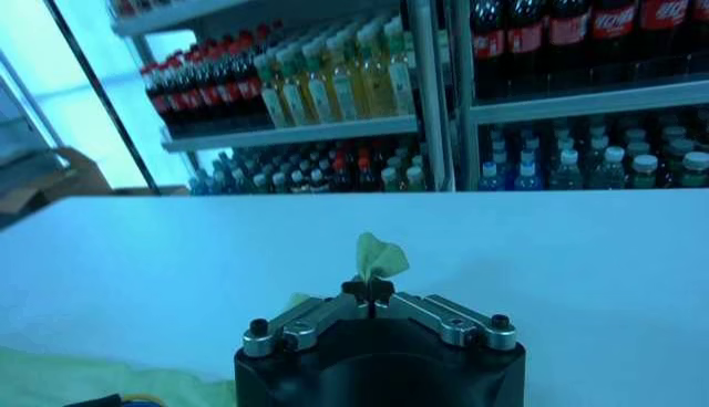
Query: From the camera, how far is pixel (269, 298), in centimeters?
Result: 44.6 centimeters
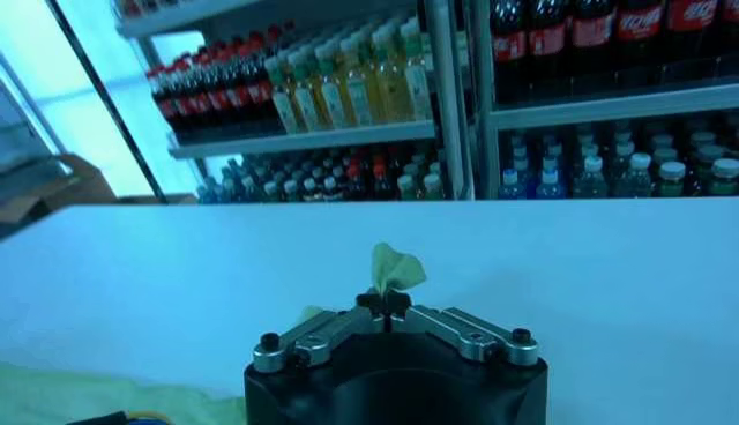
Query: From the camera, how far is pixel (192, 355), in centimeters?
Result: 42.1 centimeters
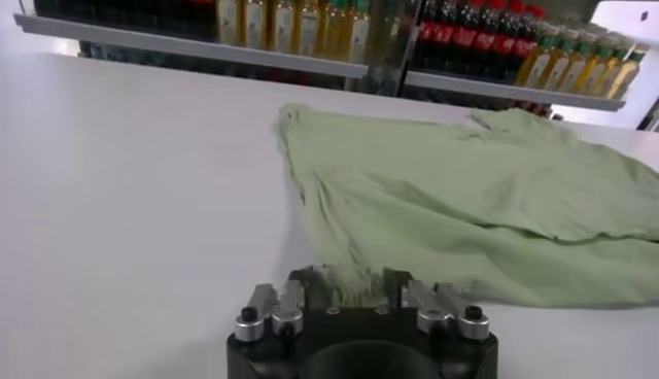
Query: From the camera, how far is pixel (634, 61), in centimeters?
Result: 110.6 centimeters
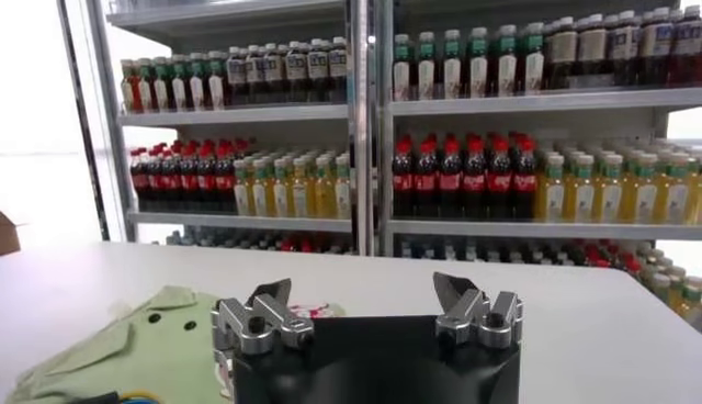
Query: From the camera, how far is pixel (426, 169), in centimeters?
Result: 104.8 centimeters
